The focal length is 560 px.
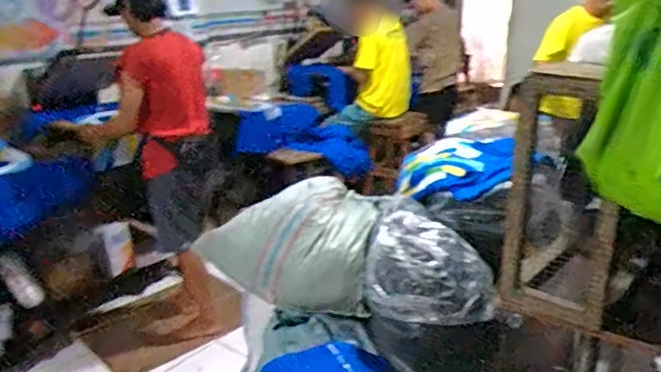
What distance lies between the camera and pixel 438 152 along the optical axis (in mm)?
2407

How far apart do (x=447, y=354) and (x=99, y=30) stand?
179.2 centimetres

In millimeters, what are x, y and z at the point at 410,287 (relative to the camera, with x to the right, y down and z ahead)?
(218, 278, 1537)

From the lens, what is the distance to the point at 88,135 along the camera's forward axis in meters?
2.362

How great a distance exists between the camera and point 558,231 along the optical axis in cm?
159.2

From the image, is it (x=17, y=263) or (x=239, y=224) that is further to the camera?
(x=17, y=263)

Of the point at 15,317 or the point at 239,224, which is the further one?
the point at 15,317

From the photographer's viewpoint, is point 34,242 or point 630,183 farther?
point 34,242

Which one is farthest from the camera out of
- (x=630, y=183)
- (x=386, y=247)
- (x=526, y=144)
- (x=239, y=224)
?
(x=239, y=224)

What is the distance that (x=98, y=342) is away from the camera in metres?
2.651

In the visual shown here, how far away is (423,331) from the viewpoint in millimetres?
1562

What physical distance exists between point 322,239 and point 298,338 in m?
0.313

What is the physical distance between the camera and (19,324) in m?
2.420

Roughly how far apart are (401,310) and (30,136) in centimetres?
169.8

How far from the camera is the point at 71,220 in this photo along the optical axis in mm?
2574

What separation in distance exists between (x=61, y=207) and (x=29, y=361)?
693 millimetres

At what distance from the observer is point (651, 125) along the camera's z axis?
0.923m

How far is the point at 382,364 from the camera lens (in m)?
1.519

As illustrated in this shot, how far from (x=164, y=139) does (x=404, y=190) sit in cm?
113.2

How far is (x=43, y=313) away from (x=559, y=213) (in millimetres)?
2230

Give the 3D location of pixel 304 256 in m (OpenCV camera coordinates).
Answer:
(-0.078, 0.217, 1.728)

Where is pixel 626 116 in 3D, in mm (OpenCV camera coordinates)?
(532, -125, 1011)

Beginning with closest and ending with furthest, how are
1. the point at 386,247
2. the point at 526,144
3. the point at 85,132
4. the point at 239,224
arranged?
the point at 526,144 < the point at 386,247 < the point at 239,224 < the point at 85,132
